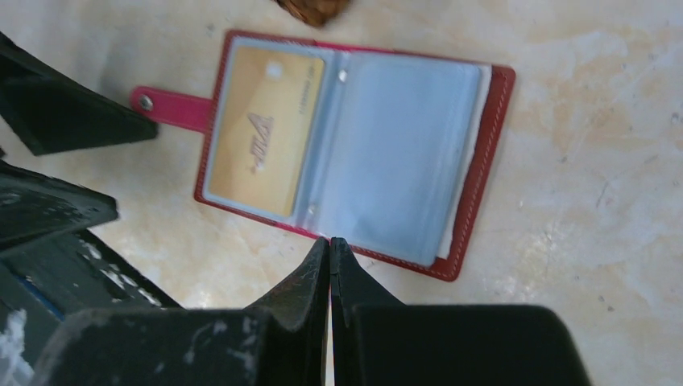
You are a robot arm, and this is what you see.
Query: Sanity check: how long is the gold credit card really (cm)? Write numbers in words.
Result: nine centimetres
Query: Along the viewing direction, how far away is the gold credit card (cm)? Write numbers in words.
Result: nineteen centimetres
